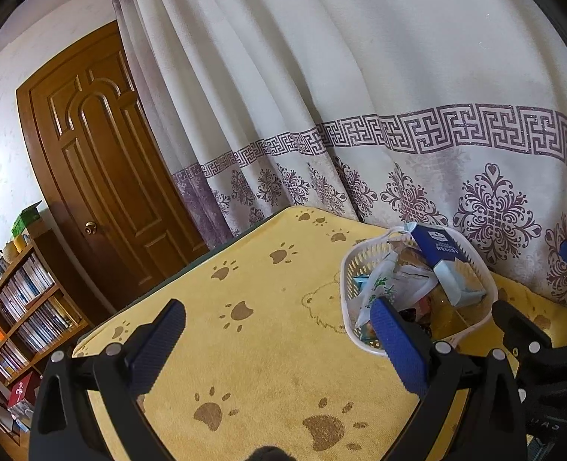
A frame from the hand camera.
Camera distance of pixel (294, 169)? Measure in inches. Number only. 22.2
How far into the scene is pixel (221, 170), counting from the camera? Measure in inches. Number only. 29.2
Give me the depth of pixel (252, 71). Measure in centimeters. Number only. 42.9
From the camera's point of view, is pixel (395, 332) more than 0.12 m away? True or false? False
